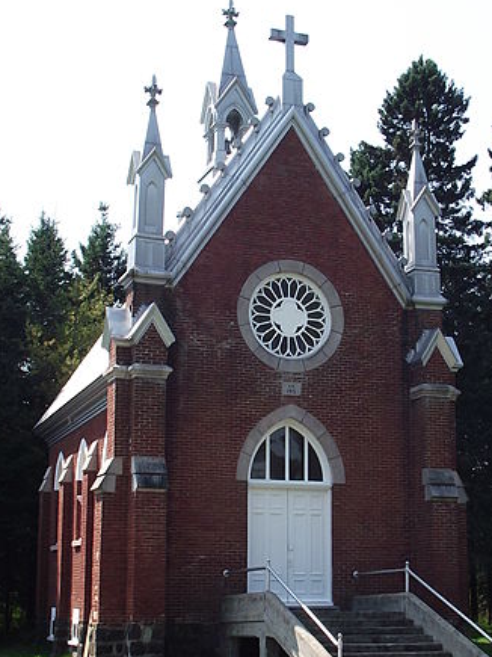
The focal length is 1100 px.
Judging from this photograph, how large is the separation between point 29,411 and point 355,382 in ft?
49.3

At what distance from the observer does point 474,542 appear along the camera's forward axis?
38269 millimetres

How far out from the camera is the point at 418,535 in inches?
898

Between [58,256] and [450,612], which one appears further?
[58,256]

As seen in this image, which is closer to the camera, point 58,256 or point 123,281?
point 123,281

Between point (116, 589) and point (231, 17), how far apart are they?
679 inches

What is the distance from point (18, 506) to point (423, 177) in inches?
652

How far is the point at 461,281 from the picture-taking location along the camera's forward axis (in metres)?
41.2

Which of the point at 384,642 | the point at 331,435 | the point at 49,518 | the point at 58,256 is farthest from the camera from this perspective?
the point at 58,256

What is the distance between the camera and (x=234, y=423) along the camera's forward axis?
2223 centimetres

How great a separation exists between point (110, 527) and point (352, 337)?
6673mm

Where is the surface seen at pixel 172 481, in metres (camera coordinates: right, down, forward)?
(-1.43, 2.98, 21.48)

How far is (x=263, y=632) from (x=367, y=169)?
93.8ft

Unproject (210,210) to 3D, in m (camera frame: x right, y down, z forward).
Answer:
(-0.74, -2.45, 23.04)

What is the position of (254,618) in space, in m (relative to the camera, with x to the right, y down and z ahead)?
(0.15, 5.16, 19.46)

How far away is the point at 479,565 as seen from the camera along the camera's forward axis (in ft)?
133

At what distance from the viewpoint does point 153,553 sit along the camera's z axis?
20365mm

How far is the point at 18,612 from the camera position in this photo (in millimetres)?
41009

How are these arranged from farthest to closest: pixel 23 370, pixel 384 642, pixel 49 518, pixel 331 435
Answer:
pixel 23 370
pixel 49 518
pixel 331 435
pixel 384 642

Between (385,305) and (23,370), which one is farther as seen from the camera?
(23,370)

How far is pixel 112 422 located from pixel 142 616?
146 inches

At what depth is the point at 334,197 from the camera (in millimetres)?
24125

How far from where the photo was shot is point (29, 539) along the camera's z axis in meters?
34.5
